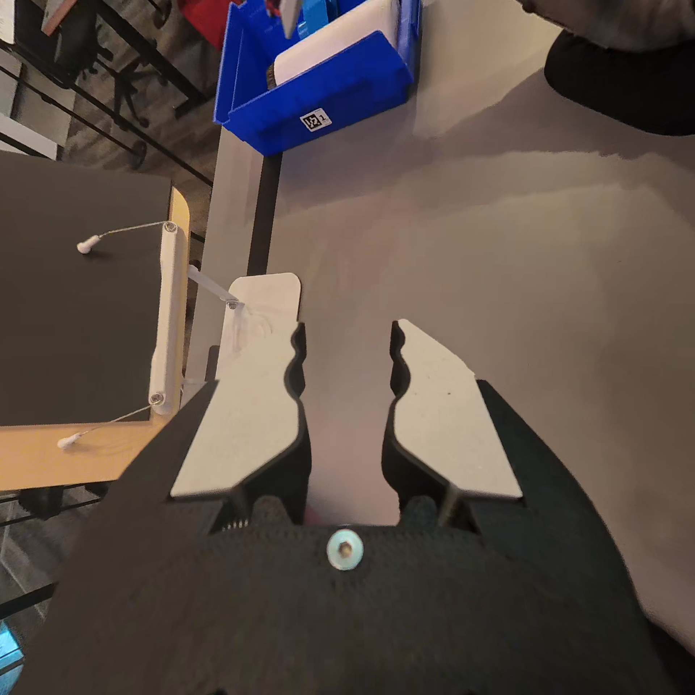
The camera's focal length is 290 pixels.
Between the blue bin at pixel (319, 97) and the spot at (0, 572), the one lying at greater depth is the spot at (0, 572).
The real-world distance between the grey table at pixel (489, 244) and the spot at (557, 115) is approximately 5.8 in.
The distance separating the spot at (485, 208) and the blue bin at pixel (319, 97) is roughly 10.8 in.
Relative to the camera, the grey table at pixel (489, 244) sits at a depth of 12.9 in.
